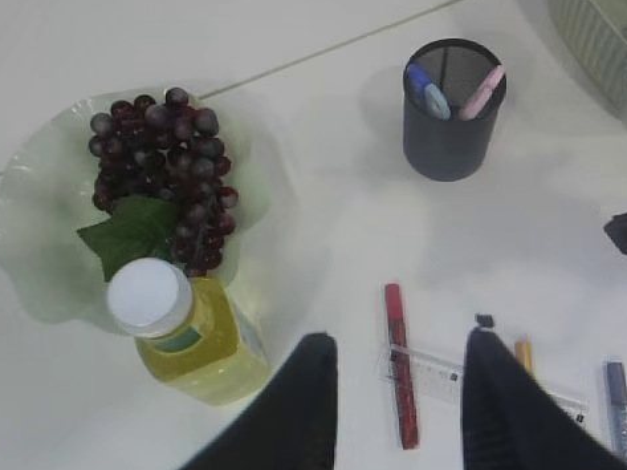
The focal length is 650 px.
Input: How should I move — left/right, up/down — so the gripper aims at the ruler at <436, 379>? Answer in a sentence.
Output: You'd go 3.4 centimeters right and 24.6 centimeters down.
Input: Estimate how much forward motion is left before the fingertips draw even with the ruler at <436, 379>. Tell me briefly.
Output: Close to 33.9 centimeters.
